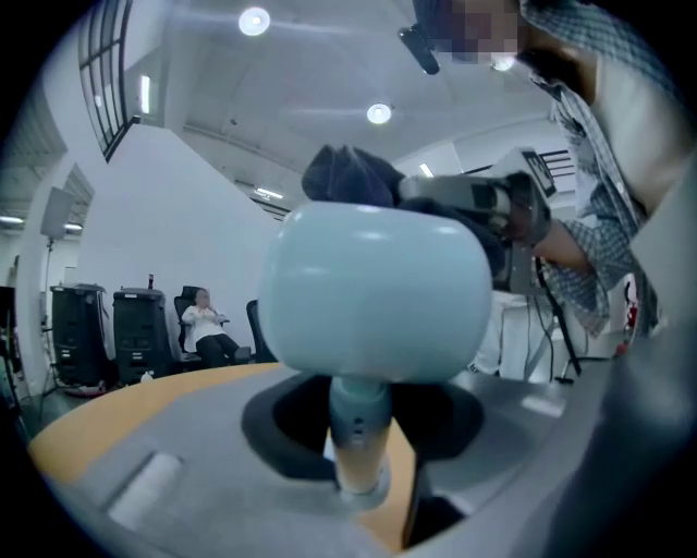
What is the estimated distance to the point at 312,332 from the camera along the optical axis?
0.198ft

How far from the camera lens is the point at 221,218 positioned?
1839 millimetres

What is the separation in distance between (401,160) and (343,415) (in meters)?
4.915

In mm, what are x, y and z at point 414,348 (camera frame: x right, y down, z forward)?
(24, 28, 60)

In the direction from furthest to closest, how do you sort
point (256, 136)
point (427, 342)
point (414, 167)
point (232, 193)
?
point (414, 167), point (256, 136), point (232, 193), point (427, 342)

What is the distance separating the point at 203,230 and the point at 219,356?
1595mm

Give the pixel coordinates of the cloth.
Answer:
[350, 174]

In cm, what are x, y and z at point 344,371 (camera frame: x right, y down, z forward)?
(-0.3, 3.9, 6.3)

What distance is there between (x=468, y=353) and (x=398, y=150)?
15.807ft

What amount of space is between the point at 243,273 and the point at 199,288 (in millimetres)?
614

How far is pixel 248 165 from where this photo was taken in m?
3.944

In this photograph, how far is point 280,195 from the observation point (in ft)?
17.408

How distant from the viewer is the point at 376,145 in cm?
346.6

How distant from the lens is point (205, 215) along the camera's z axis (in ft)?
5.477

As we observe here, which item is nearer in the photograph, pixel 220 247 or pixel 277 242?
pixel 277 242

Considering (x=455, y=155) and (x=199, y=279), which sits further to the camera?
(x=455, y=155)

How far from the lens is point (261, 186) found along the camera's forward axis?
15.856 feet

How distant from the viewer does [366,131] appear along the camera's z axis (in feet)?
10.315
